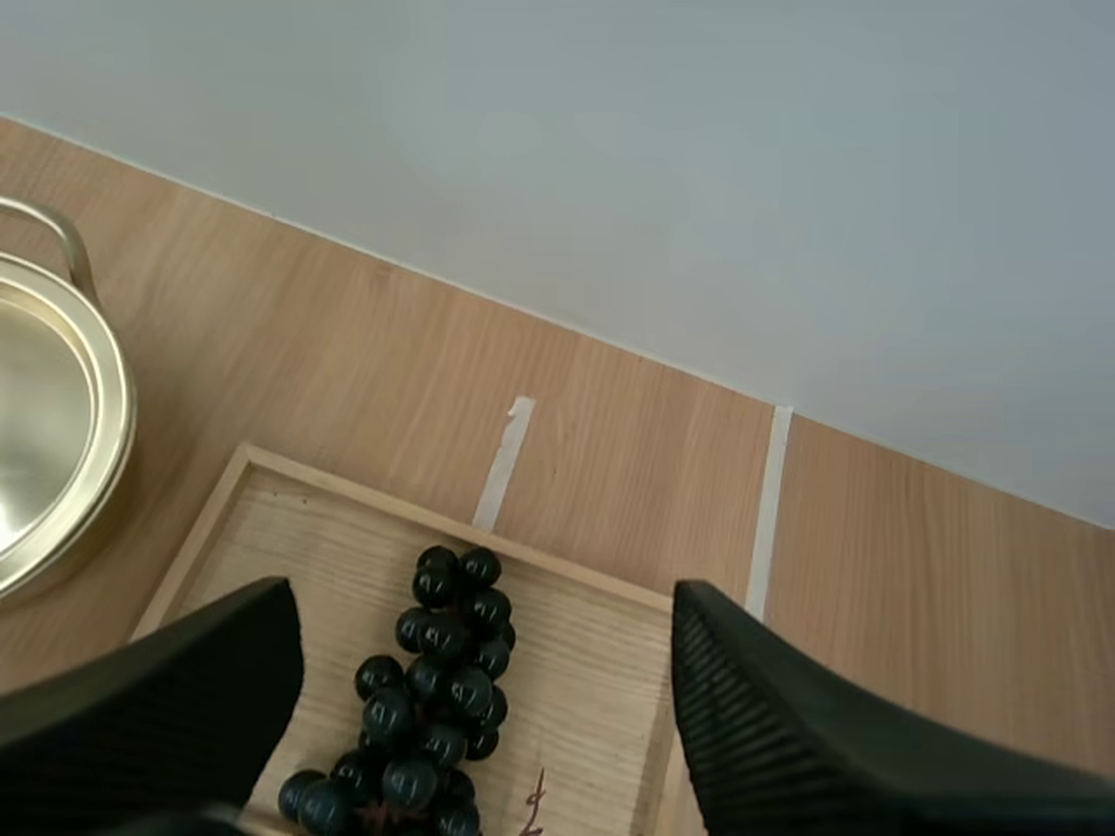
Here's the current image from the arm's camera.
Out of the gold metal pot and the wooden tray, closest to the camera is the gold metal pot.
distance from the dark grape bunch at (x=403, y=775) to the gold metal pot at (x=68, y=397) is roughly twenty-one centimetres
